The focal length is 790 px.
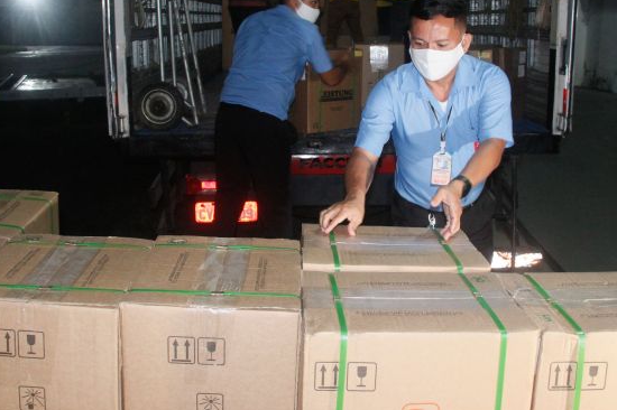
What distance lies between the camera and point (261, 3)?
677 centimetres

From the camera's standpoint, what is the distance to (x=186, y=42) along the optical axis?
627 centimetres

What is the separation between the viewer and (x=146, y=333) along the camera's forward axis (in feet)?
5.80

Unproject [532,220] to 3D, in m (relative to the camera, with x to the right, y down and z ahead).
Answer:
(2.07, 0.14, 7.33)

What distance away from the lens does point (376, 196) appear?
15.4ft

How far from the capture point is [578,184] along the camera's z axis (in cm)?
840

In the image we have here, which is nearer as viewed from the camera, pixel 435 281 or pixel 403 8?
pixel 435 281

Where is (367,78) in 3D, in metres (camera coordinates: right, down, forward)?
(0.40, -0.86, 5.34)

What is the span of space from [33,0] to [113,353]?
49146 mm

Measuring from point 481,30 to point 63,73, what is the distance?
19.2 metres

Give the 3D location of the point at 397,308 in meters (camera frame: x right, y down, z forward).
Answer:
(0.20, 0.24, 1.80)

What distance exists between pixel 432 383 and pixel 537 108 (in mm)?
3551

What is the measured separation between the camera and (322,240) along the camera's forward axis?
2.30m

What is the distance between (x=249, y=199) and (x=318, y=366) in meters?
3.12

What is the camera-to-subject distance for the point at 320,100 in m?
5.06

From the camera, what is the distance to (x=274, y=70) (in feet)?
14.6

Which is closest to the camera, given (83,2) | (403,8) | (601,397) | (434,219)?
(601,397)

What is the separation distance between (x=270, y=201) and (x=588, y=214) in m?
4.01

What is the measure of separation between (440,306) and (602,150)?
854cm

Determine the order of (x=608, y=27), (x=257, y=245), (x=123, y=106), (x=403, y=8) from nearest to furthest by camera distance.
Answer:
(x=257, y=245), (x=123, y=106), (x=403, y=8), (x=608, y=27)

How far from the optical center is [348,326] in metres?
1.69

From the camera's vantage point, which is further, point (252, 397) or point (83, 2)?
point (83, 2)

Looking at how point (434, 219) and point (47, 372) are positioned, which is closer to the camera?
point (47, 372)
